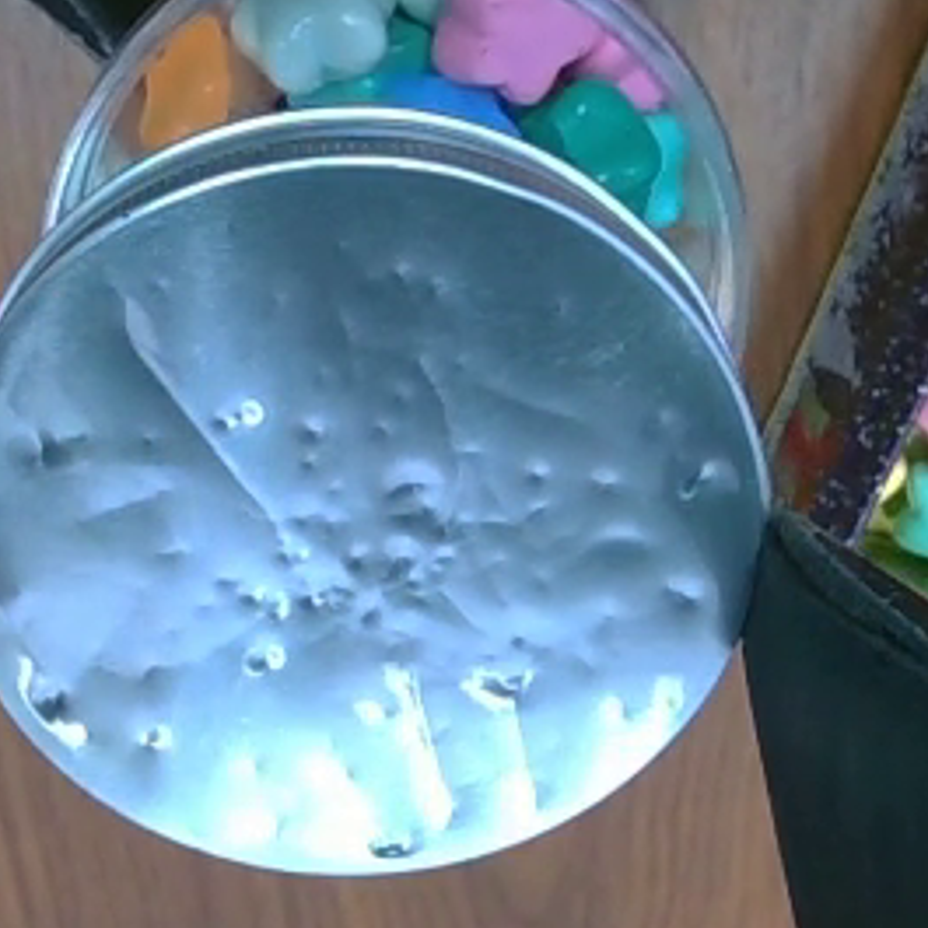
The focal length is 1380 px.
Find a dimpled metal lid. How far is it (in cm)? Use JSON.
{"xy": [358, 478], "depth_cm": 13.2}
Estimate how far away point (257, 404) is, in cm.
13.0
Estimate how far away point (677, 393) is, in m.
0.129
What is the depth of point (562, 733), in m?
0.141
